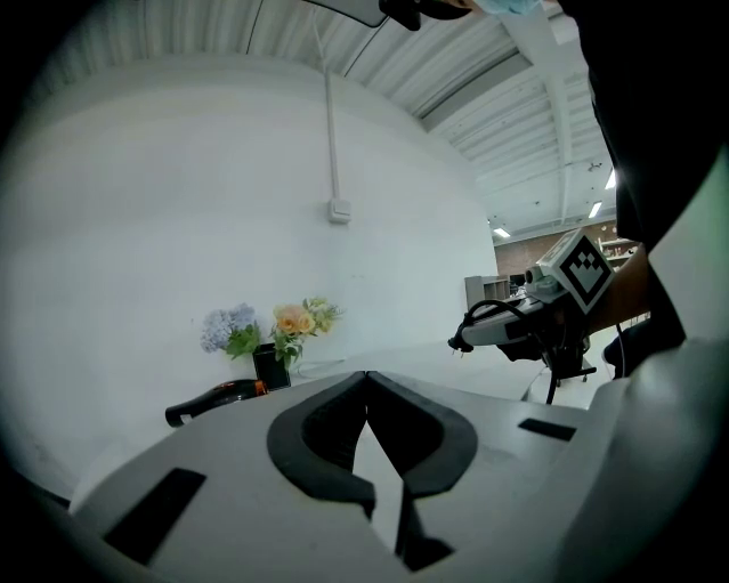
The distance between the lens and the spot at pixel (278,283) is 21.9 inches.
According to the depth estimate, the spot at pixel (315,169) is 26.0 inches from the camera.
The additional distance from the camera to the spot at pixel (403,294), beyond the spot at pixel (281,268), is 11.7 inches.
